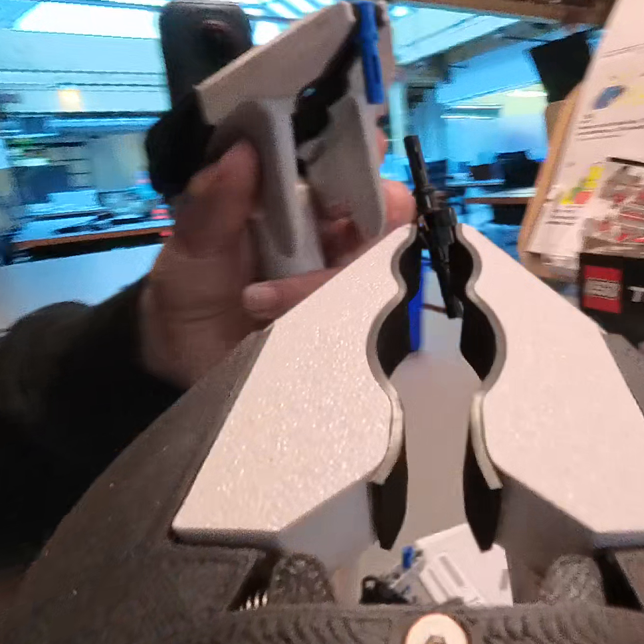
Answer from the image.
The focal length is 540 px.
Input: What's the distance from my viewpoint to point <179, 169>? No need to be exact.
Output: 20cm
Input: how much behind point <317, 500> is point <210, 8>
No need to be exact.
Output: 18cm
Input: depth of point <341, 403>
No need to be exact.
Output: 8cm
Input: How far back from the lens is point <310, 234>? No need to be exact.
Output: 22cm
